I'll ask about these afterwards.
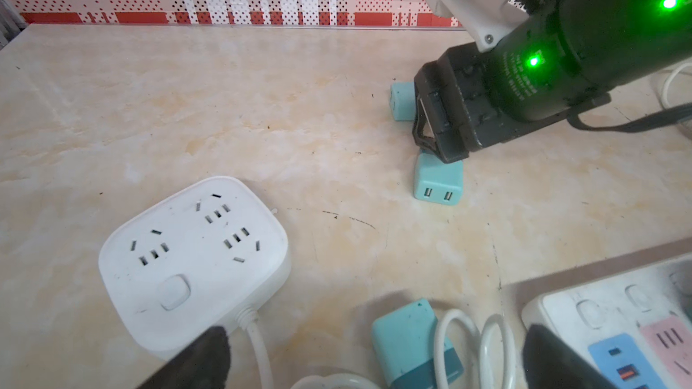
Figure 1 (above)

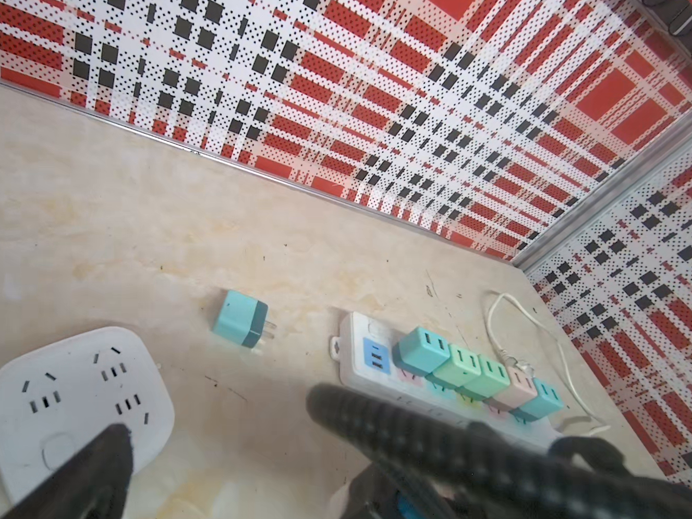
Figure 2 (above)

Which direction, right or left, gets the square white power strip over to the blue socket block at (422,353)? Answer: right
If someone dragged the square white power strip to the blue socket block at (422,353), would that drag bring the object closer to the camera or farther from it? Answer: farther
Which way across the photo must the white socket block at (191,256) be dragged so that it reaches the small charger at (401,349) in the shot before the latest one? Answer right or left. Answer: right
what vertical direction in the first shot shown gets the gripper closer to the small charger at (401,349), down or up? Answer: down
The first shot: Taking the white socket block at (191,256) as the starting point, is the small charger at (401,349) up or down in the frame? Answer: down
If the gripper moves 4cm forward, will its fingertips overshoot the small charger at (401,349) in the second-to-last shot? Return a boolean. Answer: false
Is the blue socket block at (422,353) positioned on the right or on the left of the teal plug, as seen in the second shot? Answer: right
